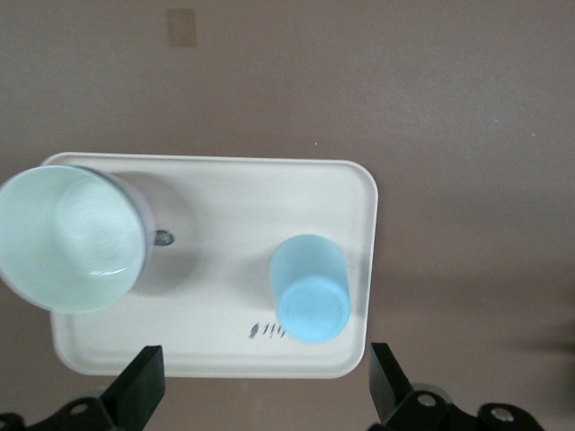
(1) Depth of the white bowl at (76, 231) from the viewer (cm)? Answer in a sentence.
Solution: Along the camera's viewing axis, the white bowl at (76, 231) is 30.7 cm out.
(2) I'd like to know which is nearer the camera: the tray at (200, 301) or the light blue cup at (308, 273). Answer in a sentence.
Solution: Between the light blue cup at (308, 273) and the tray at (200, 301), the nearer to the camera turns out to be the light blue cup.
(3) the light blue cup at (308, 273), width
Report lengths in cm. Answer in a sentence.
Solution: The span of the light blue cup at (308, 273) from edge to edge is 5.7 cm.
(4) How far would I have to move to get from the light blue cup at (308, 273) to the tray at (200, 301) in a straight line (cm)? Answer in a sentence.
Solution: The distance from the light blue cup at (308, 273) to the tray at (200, 301) is 13.5 cm.
